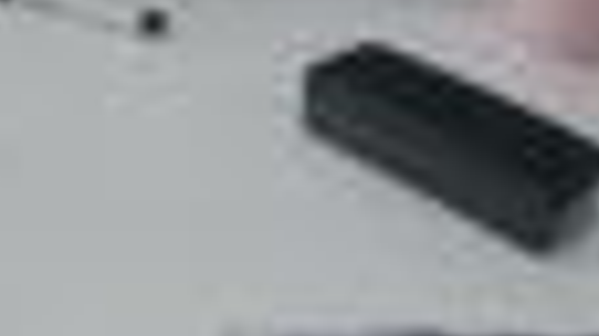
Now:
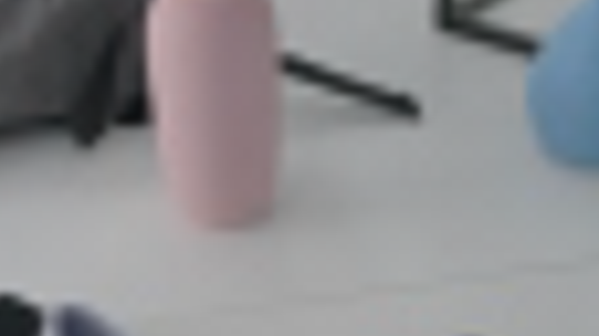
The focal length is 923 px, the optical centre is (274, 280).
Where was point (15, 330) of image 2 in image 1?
[394, 74]
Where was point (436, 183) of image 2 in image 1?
out of view
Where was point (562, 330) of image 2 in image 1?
out of view
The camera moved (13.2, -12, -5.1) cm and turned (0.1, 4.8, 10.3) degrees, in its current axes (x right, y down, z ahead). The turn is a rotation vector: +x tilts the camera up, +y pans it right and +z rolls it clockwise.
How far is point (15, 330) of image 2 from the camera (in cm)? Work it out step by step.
In image 1: (394, 74)
Lens distortion: too large to triangulate
Estimated depth ≈ 44.3 cm
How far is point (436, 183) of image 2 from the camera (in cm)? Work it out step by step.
In image 1: out of view, so can't triangulate
Estimated depth ≈ 60.3 cm
